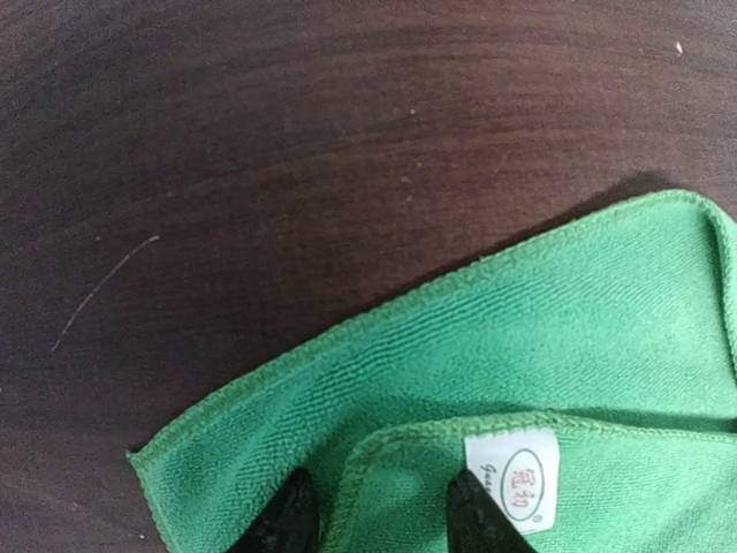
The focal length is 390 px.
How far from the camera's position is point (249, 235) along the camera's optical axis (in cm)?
9.7

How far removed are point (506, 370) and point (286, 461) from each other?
62 millimetres

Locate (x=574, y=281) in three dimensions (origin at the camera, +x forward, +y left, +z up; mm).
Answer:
(96, -53, 2)

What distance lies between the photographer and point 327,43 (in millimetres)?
97

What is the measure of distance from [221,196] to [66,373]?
7.7cm

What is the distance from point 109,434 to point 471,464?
107 mm

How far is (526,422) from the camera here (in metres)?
0.093

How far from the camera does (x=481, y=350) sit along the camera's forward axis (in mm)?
96

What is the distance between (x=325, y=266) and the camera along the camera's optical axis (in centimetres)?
9.8

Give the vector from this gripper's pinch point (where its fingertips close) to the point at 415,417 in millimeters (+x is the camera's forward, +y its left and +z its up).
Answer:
(1, -8, 20)

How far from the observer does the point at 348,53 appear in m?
0.098

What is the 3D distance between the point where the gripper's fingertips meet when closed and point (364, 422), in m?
0.020

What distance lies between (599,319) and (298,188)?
0.295 feet

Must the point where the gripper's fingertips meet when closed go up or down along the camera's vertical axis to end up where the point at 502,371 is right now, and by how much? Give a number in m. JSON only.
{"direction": "up", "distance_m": 0.031}

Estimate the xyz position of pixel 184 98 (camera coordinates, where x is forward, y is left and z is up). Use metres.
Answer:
(0.095, 0.057, 0.056)

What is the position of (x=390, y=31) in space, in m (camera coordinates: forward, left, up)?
(0.098, -0.004, 0.076)

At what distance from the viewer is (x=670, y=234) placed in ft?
0.322

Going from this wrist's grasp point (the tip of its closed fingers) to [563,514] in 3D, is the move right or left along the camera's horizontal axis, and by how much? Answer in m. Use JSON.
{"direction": "right", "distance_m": 0.054}

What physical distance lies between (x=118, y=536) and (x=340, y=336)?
0.109 m

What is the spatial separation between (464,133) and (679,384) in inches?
4.18

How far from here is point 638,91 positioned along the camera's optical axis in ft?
0.337

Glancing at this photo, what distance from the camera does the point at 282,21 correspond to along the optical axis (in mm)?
97
